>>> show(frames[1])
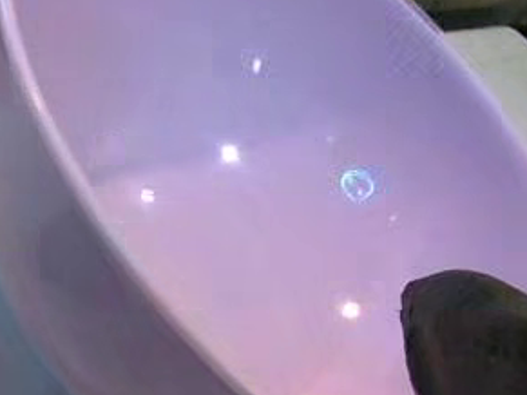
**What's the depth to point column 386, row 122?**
20.8 centimetres.

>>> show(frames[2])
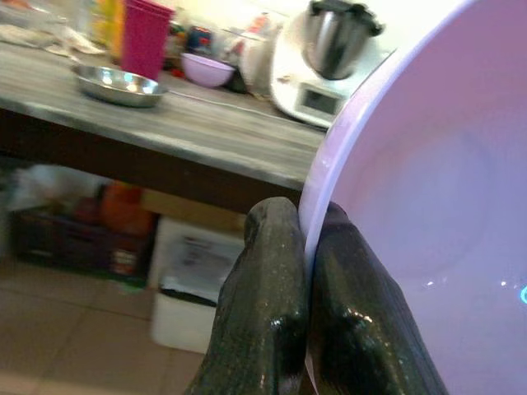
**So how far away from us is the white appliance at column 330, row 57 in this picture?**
82.8 centimetres.

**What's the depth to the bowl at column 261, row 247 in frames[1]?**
19.3 centimetres.

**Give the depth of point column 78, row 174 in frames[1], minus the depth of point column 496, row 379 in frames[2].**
-5.3 centimetres.

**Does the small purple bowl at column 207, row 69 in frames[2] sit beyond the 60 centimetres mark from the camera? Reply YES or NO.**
YES.

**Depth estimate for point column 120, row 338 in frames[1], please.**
8.7 centimetres.

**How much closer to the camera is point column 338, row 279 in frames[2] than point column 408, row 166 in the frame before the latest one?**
14.7 centimetres.

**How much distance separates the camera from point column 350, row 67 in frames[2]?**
85.7 centimetres.

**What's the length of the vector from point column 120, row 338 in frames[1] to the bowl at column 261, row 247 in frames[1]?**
10.8 centimetres.

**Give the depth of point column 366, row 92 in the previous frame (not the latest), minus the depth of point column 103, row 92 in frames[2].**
-30.7 centimetres.

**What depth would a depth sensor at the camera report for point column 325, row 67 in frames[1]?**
20.0 centimetres.

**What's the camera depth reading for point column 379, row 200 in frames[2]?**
12.2 centimetres.

